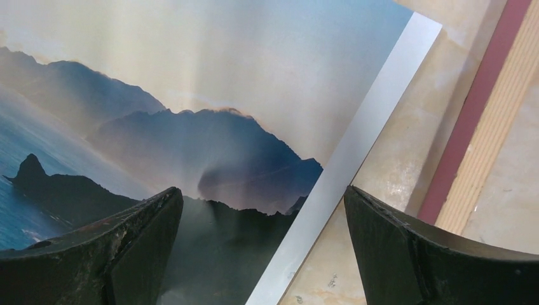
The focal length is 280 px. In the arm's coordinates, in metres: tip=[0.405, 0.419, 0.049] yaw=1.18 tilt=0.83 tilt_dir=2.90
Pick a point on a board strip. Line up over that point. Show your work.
Board strip: pixel (508, 95)
Where the gripper would land: (268, 185)
Offset right in the picture ≈ 0.130 m
Offset up in the picture ≈ 0.052 m
Picture right, in the arm's axes = (cos(yaw), sin(yaw)) = (cos(1.18), sin(1.18)) = (0.381, 0.925)
Picture up, in the arm's axes = (-sin(yaw), cos(yaw)) = (-0.925, 0.381)
Move = offset right * picture right + offset up * picture up = 0.130 * (0.381, 0.925) + 0.052 * (-0.925, 0.381) = (0.001, 0.140) m
Goal = tip + move = (0.405, 0.419) + (0.001, 0.140) = (0.406, 0.559) m
Length of the move = sqrt(0.001^2 + 0.140^2) = 0.140 m
Lined up to begin with (within 0.02 m)? 0.140 >= 0.02, so no
